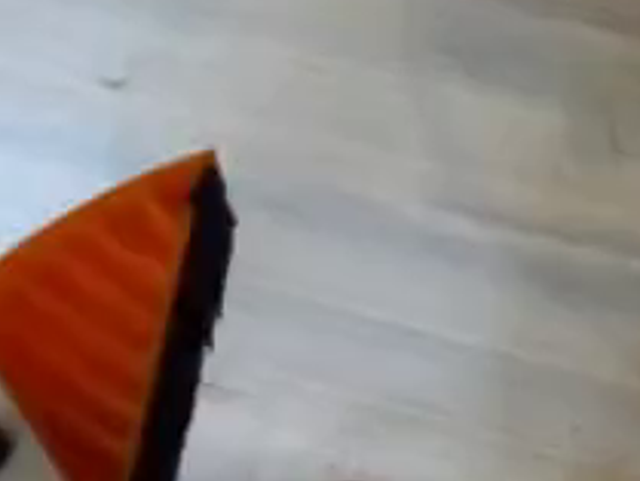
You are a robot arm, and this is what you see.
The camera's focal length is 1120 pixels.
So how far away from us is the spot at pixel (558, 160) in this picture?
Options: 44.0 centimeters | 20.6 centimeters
44.0 centimeters
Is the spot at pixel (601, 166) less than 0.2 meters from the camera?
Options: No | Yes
No
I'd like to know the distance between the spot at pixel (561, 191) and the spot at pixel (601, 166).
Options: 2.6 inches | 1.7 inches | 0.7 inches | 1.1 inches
0.7 inches
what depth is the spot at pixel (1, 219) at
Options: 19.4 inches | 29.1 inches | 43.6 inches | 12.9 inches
19.4 inches
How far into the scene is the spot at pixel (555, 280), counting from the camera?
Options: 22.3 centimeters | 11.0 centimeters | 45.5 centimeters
45.5 centimeters
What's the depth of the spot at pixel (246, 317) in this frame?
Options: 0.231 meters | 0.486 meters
0.486 meters
